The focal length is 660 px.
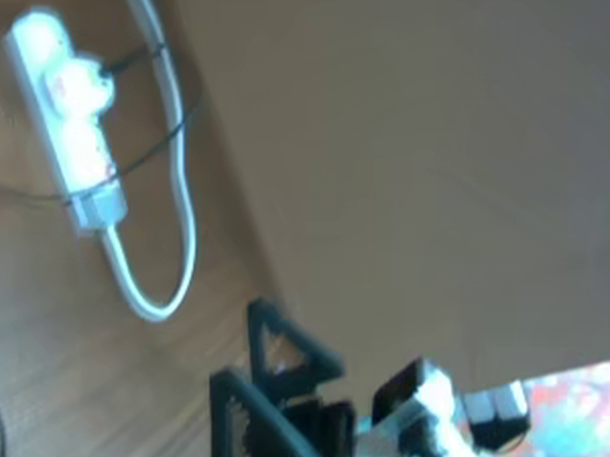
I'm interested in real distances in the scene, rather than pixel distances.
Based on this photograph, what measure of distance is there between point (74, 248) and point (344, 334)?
0.495 m

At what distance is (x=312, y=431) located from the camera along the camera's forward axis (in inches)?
16.84

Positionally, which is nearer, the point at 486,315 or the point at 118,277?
the point at 118,277

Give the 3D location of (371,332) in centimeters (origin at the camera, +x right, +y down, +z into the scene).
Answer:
(8.8, 14.7, 95.5)

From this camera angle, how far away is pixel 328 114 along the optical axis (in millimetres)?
920

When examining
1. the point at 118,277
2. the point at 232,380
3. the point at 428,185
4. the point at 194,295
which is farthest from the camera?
the point at 428,185

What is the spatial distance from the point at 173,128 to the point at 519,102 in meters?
0.424

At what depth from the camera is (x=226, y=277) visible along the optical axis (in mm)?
838

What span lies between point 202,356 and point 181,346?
1.64 inches

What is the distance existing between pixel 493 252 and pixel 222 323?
36.5 cm

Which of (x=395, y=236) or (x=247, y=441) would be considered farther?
(x=395, y=236)

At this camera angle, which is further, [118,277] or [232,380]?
[118,277]

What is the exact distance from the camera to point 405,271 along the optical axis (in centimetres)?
93.2

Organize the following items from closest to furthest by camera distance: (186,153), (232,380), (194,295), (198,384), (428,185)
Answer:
(232,380)
(198,384)
(194,295)
(186,153)
(428,185)

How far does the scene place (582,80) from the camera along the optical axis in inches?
33.70

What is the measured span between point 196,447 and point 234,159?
17.61 inches

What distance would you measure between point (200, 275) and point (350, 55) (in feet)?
1.170

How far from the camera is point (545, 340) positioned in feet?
2.980

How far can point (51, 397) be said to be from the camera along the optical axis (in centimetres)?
47.8

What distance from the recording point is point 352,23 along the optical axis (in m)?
0.894

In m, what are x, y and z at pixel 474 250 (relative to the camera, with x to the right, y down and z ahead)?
(0.213, 0.031, 0.910)

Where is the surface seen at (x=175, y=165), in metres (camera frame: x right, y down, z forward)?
(-0.159, -0.077, 0.800)

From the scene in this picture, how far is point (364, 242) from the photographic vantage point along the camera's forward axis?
937 millimetres
